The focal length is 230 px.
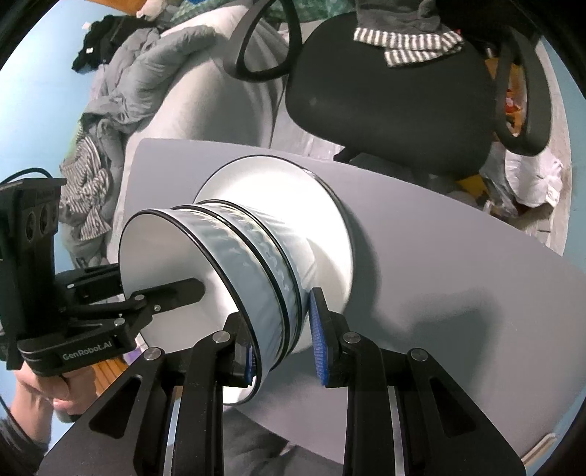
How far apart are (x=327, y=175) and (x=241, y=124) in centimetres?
79.1

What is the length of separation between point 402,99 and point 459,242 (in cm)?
33.7

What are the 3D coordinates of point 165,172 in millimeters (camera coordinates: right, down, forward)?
(-195, -101, 299)

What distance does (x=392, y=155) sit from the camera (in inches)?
15.15

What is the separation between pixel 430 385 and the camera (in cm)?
5.0

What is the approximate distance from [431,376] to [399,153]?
40.9cm

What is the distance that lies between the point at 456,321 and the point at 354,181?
15.8cm

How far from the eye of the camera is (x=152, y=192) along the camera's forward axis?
0.32 m

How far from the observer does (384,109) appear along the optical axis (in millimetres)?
360

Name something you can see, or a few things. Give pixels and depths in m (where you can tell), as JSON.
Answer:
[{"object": "striped cloth", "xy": [411, 45]}, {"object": "bowls", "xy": [256, 265], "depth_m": 0.090}, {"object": "plates", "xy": [330, 206], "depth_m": 0.145}]

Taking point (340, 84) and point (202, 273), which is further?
point (340, 84)

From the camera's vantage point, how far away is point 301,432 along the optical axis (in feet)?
0.77

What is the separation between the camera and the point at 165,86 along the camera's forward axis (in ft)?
2.08

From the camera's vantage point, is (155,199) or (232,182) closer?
(232,182)

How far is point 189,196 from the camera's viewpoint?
0.907ft

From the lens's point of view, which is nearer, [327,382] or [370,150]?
[327,382]

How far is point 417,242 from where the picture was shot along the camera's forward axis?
0.556 ft

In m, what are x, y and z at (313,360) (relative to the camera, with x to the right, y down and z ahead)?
(0.023, 0.132, 0.218)
